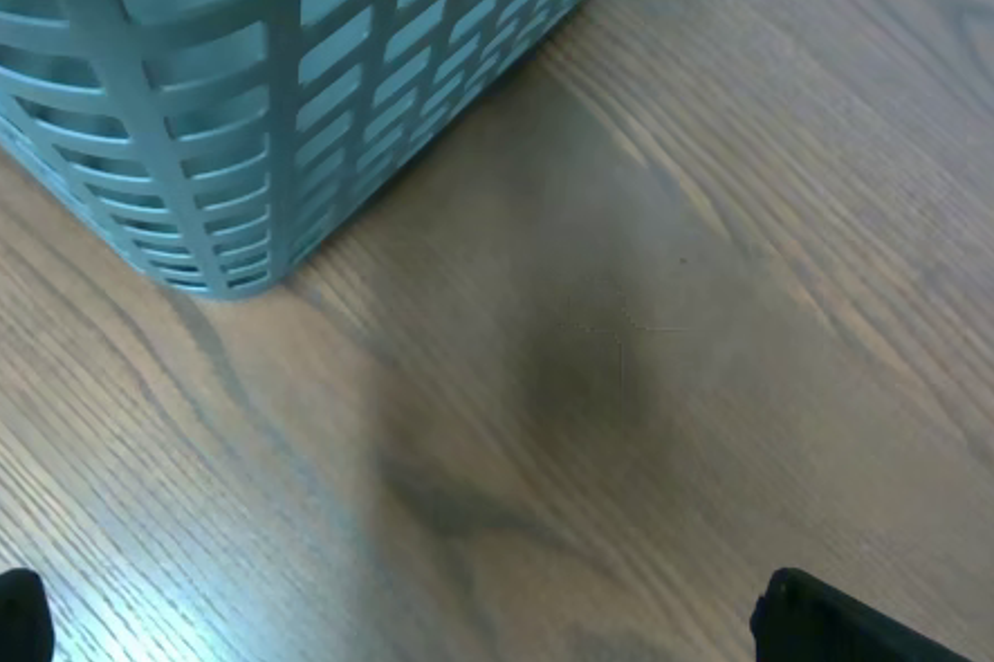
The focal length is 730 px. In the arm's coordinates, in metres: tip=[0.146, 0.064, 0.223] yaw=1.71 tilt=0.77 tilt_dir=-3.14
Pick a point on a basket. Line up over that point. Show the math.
Basket: at (209, 88)
Where the gripper would land: (323, 596)
Gap right in the image ≈ -0.036 m
Gap up in the image ≈ 0.107 m
Image right, in the arm's axes = (cos(yaw), sin(yaw)) = (cos(1.71), sin(1.71)) = (-0.139, 0.990)
Image up, in the arm's axes = (-sin(yaw), cos(yaw)) = (-0.990, -0.139)
Move = gap right × image right + gap up × image up = -0.036 × (-0.139, 0.990) + 0.107 × (-0.990, -0.139) = (-0.101, -0.051) m
Target = tip + move = (0.146, 0.064) + (-0.101, -0.051) = (0.045, 0.013) m
Distance to move = √((-0.101)² + (-0.051)²) = 0.113 m
Lined up before moving (within 0.02 m)? 0.113 ≥ 0.02, so no
